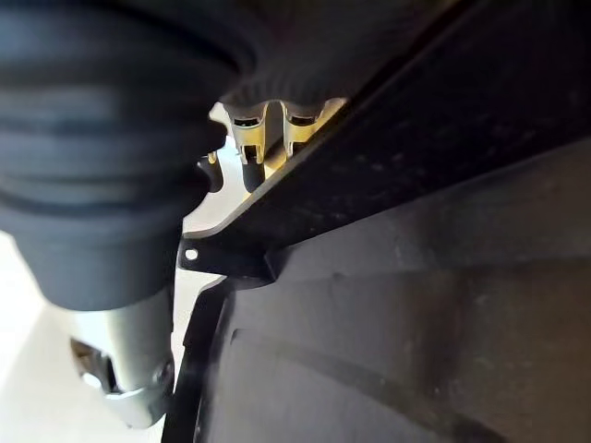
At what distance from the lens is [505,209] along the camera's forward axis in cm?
8.1

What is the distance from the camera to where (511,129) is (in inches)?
2.84

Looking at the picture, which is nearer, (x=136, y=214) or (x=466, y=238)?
(x=136, y=214)

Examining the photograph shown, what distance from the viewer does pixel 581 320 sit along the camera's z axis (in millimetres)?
63

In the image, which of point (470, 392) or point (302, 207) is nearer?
point (470, 392)

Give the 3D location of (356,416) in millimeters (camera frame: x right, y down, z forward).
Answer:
(29, 70, 113)

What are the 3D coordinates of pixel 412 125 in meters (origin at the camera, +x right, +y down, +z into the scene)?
(0.033, -0.028, 0.074)

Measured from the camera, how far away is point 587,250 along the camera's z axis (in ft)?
0.212

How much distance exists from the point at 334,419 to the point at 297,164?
10.6 centimetres

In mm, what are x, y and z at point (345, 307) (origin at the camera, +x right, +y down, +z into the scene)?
(28, 31, 125)

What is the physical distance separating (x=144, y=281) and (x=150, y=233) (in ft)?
0.051

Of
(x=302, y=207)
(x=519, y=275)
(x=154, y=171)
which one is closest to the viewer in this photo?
(x=154, y=171)

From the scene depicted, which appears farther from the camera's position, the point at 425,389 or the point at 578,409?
the point at 425,389

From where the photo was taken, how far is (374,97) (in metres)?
0.063

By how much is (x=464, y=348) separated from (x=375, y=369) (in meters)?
0.036

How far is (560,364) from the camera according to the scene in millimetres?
65

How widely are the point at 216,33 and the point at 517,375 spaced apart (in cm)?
10.0

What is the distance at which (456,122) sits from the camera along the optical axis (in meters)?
0.072

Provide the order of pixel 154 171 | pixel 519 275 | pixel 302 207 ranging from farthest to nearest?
pixel 302 207 > pixel 519 275 > pixel 154 171

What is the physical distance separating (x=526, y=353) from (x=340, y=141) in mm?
71

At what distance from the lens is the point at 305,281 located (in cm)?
15.2

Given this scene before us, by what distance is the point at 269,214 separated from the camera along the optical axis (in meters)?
0.129

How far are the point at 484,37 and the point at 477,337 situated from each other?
0.073m
